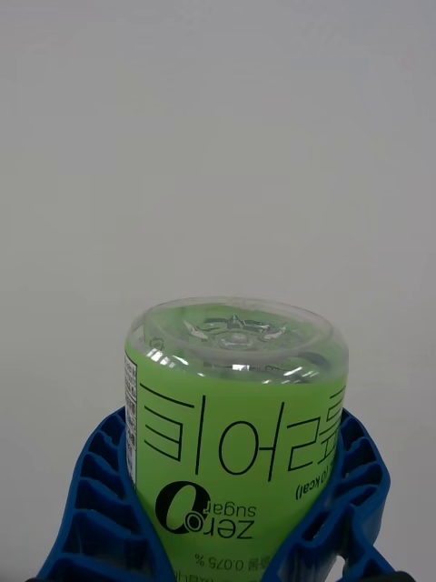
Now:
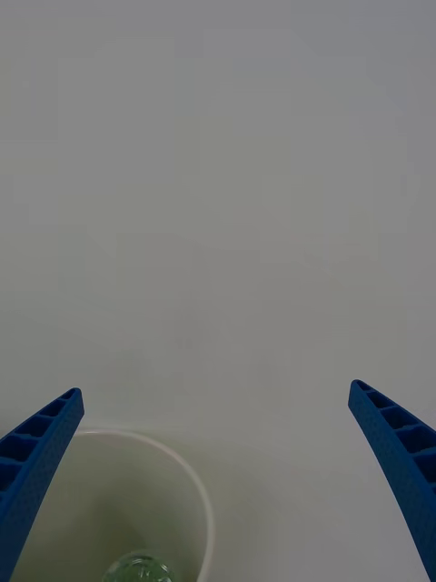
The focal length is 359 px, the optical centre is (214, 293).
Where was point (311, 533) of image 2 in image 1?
out of view
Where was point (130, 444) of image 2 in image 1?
out of view
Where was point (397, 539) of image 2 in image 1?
out of view
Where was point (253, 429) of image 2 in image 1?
out of view
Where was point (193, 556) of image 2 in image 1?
out of view
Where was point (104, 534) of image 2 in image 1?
out of view
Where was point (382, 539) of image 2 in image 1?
out of view
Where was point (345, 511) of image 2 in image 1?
out of view
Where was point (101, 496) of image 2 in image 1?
out of view
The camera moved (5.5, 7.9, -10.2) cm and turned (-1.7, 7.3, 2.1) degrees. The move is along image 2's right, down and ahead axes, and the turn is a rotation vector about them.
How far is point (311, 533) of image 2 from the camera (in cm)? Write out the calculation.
Same point in image 1: out of view, so can't triangulate
Estimated depth ≈ 40.2 cm
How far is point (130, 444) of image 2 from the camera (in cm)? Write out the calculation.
Same point in image 1: out of view, so can't triangulate
Estimated depth ≈ 35.0 cm
